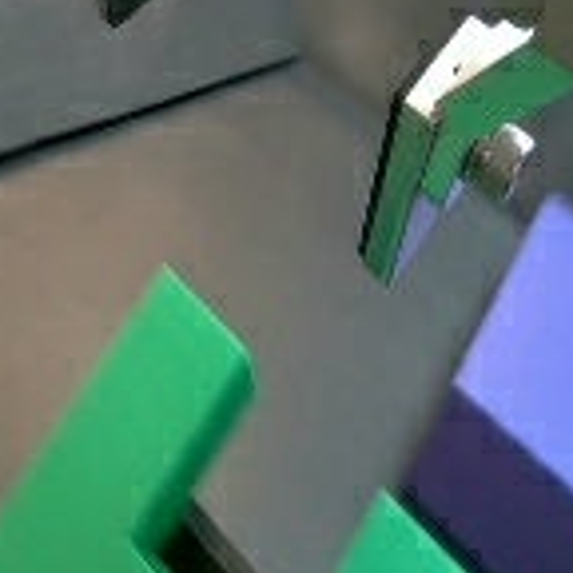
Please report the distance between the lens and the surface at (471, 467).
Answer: 27.0 centimeters
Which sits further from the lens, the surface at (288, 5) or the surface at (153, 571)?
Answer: The surface at (288, 5)
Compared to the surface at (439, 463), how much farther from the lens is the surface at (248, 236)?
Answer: 9.8 centimeters
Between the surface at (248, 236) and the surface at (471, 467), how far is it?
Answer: 16.4 centimeters
